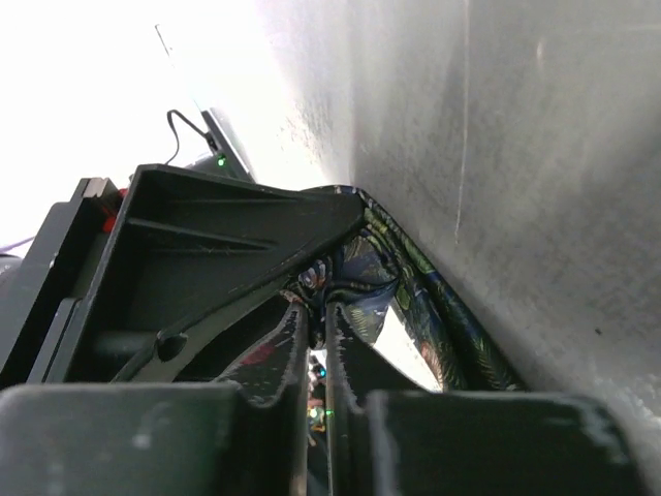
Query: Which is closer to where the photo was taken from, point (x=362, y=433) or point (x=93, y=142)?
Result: point (x=362, y=433)
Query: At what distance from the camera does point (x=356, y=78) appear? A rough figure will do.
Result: 11 centimetres
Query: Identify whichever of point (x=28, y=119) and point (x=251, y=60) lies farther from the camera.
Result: point (x=28, y=119)
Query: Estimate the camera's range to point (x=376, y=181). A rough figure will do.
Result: 13 centimetres
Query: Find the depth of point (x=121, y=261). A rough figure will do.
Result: 13 centimetres
